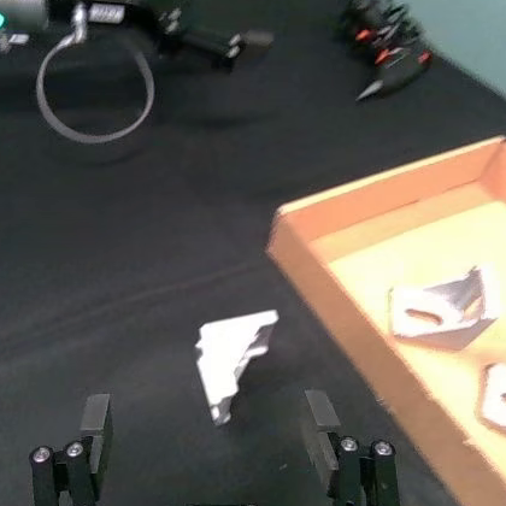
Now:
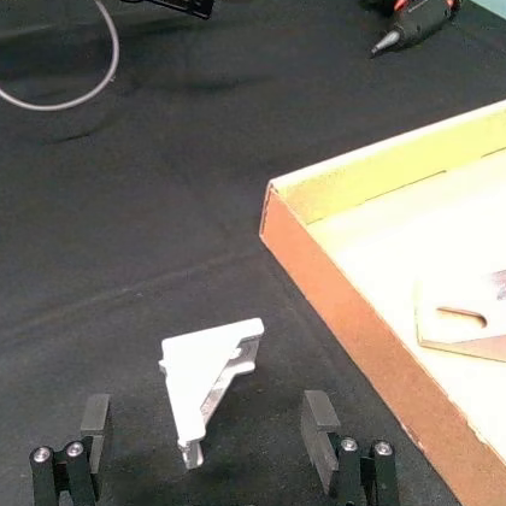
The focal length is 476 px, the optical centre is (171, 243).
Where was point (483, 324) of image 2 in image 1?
[439, 322]
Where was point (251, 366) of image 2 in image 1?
[264, 350]
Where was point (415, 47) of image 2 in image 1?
[393, 94]
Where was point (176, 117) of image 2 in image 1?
[196, 148]
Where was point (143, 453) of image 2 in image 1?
[184, 413]
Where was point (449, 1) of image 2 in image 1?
[423, 57]
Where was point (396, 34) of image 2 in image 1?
[378, 84]
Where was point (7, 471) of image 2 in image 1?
[80, 425]
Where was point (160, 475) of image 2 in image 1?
[197, 429]
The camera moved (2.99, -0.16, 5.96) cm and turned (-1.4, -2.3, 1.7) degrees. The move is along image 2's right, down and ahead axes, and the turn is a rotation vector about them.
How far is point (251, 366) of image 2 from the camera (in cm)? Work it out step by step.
In image 1: (264, 350)
Lens distortion: small
With the camera's turn undone = (264, 350) rotated by (1.4, 2.3, -1.7) degrees = (286, 336)
Disparity in x = 286 - 251 = 35 px
Pixels from centre = 286 - 171 = 115 px
Depth = (focal length × move right - pixels from centre × move ahead) / disparity = (476 × 2.99 - 115 × 5.96) / 35 = (1423.24 - 685.4) / 35 = 737.84 / 35 = 21.1 cm
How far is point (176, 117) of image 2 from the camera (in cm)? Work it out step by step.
In image 1: (196, 148)
Lens distortion: small
With the camera's turn undone = (196, 148) rotated by (1.4, 2.3, -1.7) degrees = (212, 135)
Disparity in x = 212 - 176 = 36 px
Pixels from centre = 212 - 171 = 41 px
Depth = (focal length × move right - pixels from centre × move ahead) / disparity = (476 × 2.99 - 41 × 5.96) / 36 = (1423.24 - 244.36) / 36 = 1178.88 / 36 = 32.7 cm
